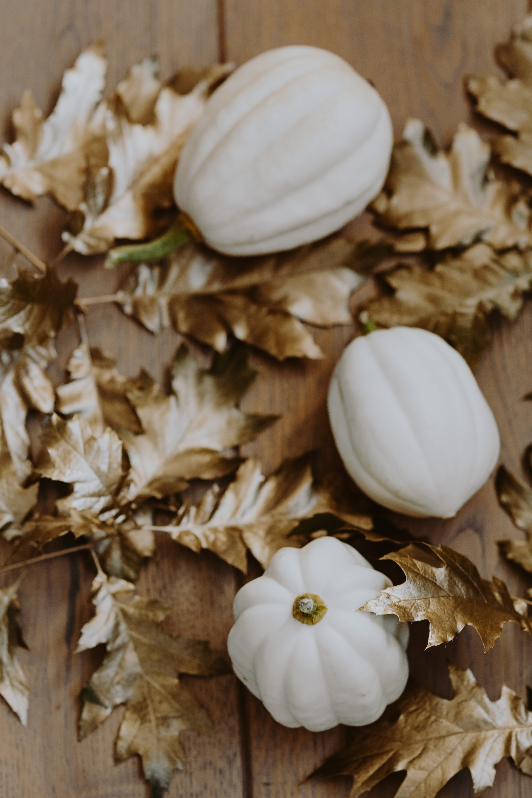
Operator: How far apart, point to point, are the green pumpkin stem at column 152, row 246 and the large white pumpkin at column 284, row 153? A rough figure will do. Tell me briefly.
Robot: Somewhere around 84 mm.
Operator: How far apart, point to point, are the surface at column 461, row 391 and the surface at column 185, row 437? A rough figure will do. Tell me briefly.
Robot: Approximately 141 mm.
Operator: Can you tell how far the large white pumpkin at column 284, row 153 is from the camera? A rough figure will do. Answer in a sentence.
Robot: The camera is 510 mm from the large white pumpkin at column 284, row 153.
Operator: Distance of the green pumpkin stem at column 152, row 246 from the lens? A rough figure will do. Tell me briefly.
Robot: Somewhere near 536 mm.
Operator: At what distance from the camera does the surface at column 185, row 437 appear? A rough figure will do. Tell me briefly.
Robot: 528 mm from the camera.
